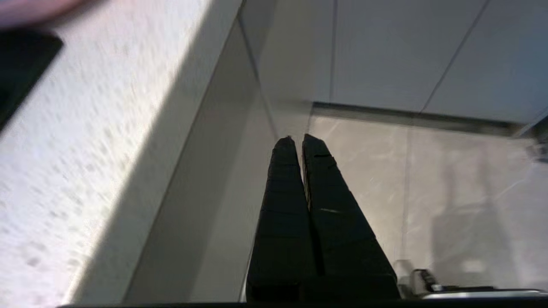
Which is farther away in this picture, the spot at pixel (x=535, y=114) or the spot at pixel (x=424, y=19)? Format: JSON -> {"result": "spot at pixel (x=535, y=114)"}
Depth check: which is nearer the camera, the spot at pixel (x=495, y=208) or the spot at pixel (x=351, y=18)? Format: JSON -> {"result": "spot at pixel (x=351, y=18)"}
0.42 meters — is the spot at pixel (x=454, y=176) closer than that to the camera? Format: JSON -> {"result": false}
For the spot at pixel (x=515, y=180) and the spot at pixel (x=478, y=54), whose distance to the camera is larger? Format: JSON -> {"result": "spot at pixel (x=515, y=180)"}
